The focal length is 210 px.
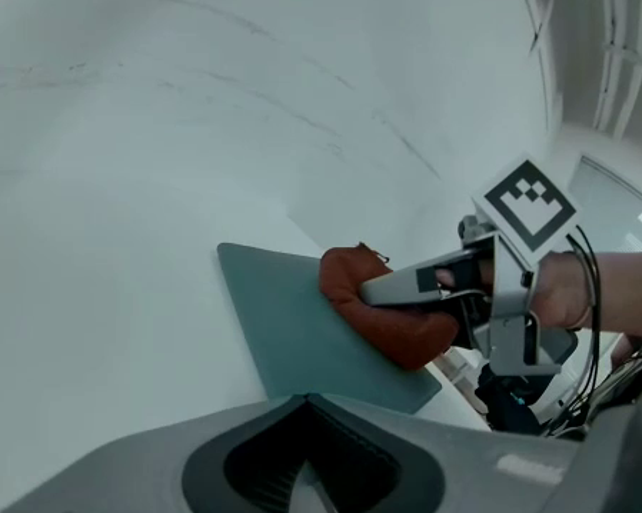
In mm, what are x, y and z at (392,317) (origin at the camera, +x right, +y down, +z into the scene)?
(62, 52, 176)

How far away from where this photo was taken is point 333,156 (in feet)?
1.599

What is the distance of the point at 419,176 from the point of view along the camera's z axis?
0.678 meters

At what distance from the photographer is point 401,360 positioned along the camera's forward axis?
0.561 feet

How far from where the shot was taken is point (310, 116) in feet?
1.350

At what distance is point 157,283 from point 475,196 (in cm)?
24.5

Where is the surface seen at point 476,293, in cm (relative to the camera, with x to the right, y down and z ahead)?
(12.0, 2.5, 14.5)

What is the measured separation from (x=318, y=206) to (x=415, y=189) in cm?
37.8

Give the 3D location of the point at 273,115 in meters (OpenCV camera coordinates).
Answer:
(-0.085, -0.268, 0.374)

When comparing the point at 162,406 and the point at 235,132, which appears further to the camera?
the point at 235,132

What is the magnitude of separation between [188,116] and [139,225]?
0.731ft

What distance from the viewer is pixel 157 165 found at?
1.009 ft

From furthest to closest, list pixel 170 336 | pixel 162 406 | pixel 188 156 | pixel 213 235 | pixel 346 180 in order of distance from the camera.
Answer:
1. pixel 346 180
2. pixel 188 156
3. pixel 213 235
4. pixel 170 336
5. pixel 162 406

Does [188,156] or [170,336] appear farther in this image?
[188,156]

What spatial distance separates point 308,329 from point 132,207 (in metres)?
0.266

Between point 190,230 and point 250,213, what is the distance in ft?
0.518

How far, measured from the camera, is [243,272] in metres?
0.189

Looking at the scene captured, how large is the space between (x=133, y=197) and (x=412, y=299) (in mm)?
363

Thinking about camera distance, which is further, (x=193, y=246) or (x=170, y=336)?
(x=193, y=246)

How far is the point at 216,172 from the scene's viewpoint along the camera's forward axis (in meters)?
0.373

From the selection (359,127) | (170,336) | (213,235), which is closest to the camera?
(170,336)

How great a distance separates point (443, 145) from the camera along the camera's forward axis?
661 mm

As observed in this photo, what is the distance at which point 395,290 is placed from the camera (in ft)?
0.569
